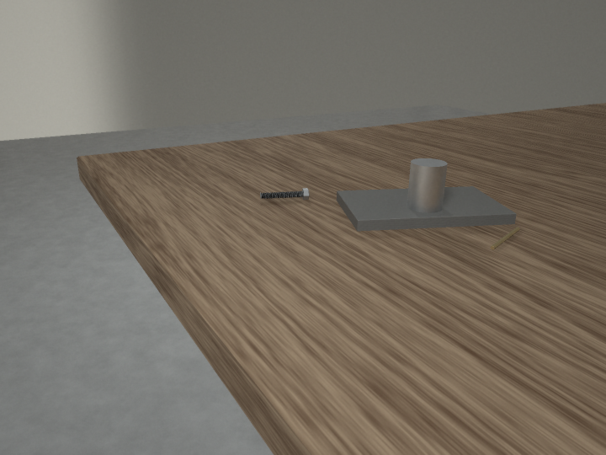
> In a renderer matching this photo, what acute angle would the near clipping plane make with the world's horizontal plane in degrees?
69
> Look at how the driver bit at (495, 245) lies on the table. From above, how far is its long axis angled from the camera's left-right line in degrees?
50
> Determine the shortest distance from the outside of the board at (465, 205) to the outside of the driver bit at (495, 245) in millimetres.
12
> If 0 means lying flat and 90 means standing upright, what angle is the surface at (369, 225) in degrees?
90
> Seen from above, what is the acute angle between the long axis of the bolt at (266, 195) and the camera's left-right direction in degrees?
10
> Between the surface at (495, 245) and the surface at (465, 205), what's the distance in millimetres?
71
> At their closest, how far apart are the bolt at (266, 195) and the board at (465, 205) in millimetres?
24
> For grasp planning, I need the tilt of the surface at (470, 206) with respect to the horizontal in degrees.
0
